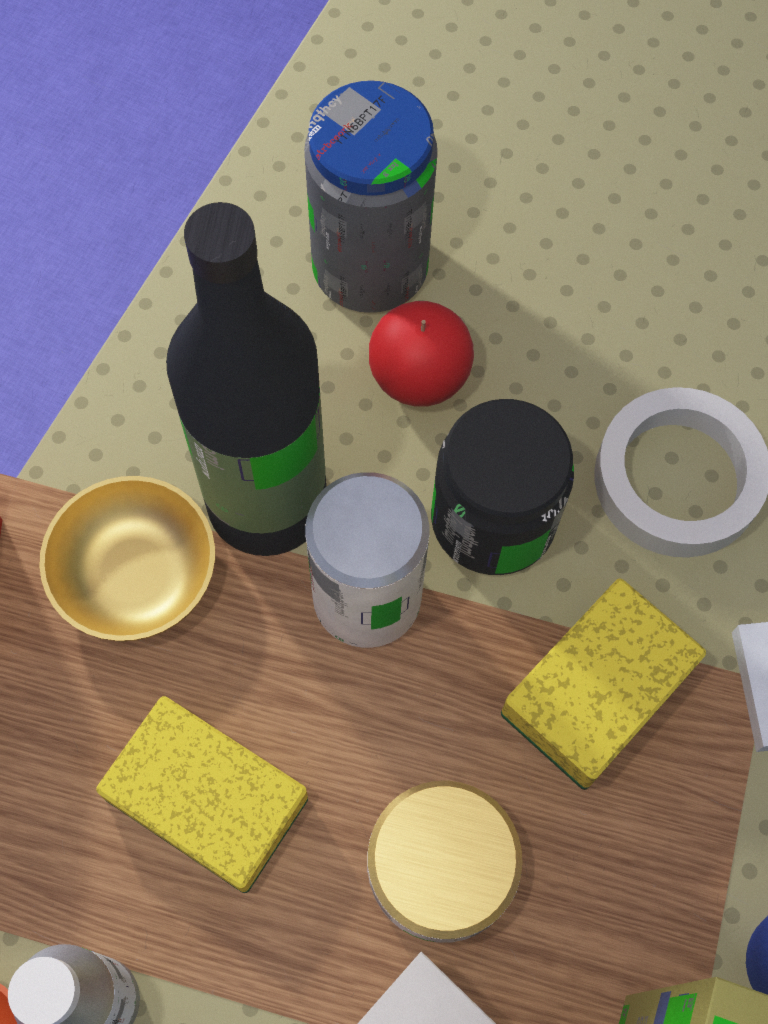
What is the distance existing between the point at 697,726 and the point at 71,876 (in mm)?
373

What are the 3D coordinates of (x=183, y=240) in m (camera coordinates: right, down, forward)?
(-0.136, -0.185, 0.927)

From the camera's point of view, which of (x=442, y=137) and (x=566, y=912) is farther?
(x=442, y=137)

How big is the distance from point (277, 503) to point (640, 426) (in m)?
0.246

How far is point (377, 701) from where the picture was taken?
81.1cm

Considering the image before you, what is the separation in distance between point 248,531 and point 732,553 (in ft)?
0.986

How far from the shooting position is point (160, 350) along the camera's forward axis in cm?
89.6

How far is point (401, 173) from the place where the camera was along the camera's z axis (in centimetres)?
77.4

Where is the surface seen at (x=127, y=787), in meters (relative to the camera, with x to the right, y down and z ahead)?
(-0.143, 0.154, 0.761)

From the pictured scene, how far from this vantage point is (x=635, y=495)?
83.6cm

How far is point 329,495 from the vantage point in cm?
72.7

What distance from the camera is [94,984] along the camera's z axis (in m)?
0.648

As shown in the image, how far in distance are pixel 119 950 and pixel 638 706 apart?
32.1cm

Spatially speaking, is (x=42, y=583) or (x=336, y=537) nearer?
(x=336, y=537)

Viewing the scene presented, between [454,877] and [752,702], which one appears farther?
[752,702]

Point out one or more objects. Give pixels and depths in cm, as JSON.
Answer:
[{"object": "jar", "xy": [501, 486], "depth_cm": 75.7}]

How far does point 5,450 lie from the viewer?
1532 mm

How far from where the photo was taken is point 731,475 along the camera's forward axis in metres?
0.868
